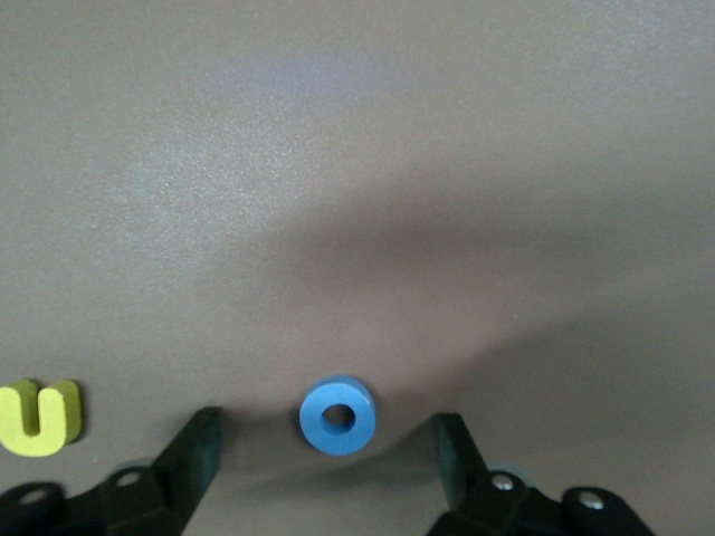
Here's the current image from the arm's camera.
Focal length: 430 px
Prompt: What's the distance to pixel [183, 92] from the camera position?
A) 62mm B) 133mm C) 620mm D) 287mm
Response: B

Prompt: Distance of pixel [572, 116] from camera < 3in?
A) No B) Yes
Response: A

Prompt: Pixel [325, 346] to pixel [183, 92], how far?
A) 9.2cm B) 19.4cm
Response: A

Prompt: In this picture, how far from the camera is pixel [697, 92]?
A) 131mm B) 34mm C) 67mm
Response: A

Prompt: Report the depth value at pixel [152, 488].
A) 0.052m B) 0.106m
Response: B

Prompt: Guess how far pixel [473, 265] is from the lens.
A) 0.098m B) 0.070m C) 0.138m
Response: C

